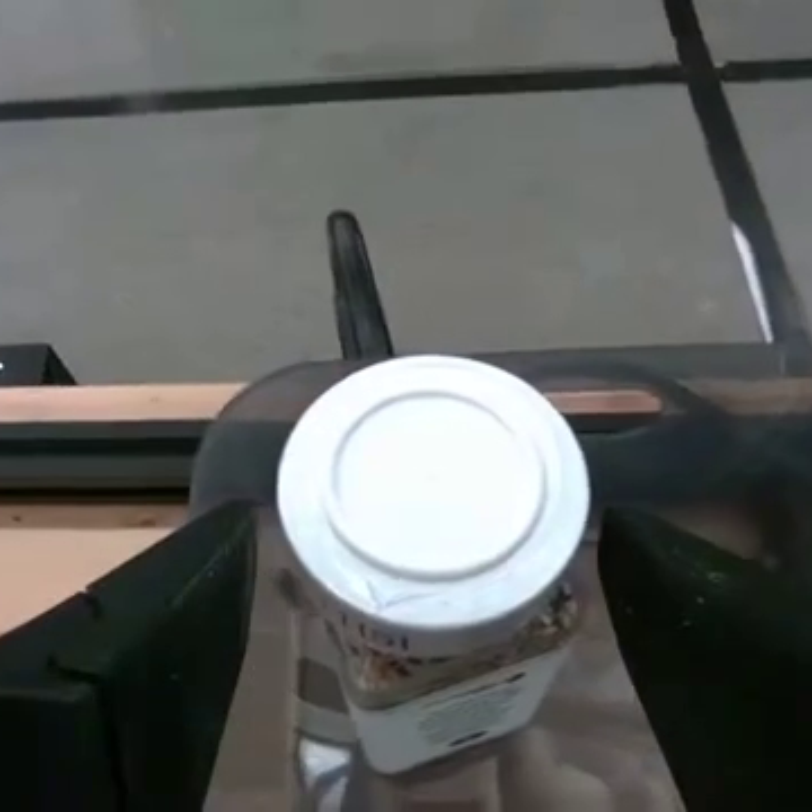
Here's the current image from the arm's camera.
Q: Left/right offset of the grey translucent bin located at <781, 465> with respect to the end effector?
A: 90 mm to the right.
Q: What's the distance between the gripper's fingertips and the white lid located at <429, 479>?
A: ~9 mm.
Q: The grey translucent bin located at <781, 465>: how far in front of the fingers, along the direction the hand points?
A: ~65 mm.
